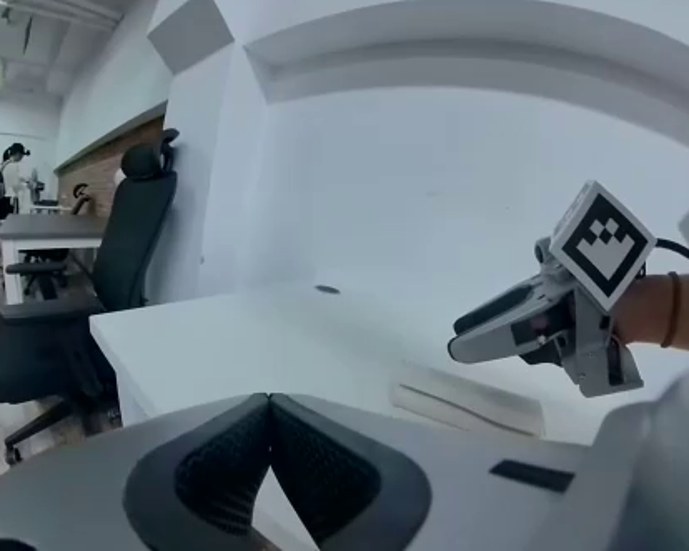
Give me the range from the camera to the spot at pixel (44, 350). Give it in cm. 30.9 centimeters
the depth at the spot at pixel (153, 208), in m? 0.566 meters
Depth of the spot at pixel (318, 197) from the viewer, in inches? 28.1 inches
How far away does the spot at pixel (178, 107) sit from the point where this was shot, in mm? 676 millimeters
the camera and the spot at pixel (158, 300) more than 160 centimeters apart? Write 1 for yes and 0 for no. 0
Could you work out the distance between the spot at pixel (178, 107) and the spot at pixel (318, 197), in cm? 64.3 centimeters
